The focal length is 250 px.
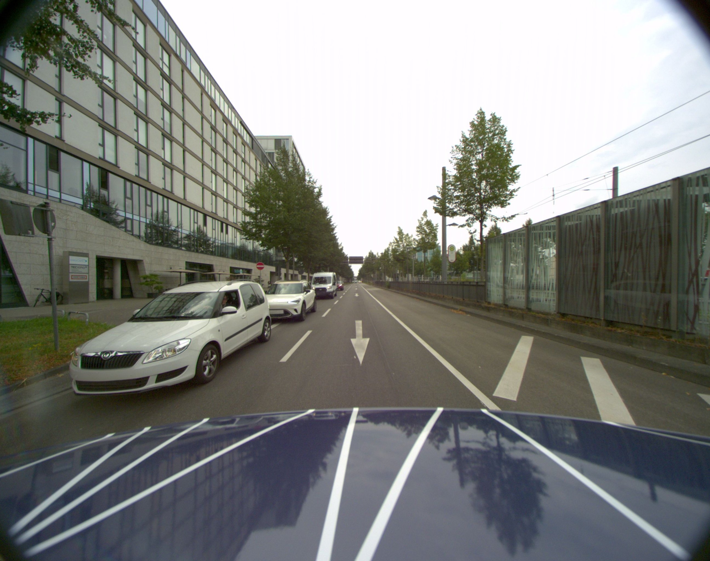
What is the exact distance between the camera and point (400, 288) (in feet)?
98.8

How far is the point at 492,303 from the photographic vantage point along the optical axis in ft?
32.0

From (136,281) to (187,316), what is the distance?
2401 cm

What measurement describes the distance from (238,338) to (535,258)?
322 inches

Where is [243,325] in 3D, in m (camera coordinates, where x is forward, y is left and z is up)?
(5.16, 2.34, -0.86)

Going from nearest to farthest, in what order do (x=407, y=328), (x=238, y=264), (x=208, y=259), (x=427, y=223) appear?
1. (x=407, y=328)
2. (x=427, y=223)
3. (x=208, y=259)
4. (x=238, y=264)

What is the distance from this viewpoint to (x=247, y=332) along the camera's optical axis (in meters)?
5.39

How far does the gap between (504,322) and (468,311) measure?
2.81 m

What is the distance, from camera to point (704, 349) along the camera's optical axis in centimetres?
412

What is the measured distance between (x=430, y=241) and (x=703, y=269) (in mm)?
16133

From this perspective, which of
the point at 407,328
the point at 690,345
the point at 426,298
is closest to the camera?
the point at 690,345

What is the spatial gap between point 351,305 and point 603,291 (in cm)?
1267

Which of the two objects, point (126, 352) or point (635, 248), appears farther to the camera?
point (635, 248)

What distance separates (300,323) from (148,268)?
21.4 metres

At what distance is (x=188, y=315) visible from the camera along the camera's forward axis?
19.0 feet

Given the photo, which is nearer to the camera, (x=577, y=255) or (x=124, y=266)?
(x=577, y=255)

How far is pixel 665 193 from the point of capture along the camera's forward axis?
14.2 ft

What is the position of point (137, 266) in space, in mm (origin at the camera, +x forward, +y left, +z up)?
(22230, 19487, 1477)

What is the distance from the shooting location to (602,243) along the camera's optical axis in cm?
538

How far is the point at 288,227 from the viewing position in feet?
59.5

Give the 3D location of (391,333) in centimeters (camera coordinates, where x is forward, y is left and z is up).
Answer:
(774, -108, -155)

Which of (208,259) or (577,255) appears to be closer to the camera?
(577,255)

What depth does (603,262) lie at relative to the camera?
5305 mm
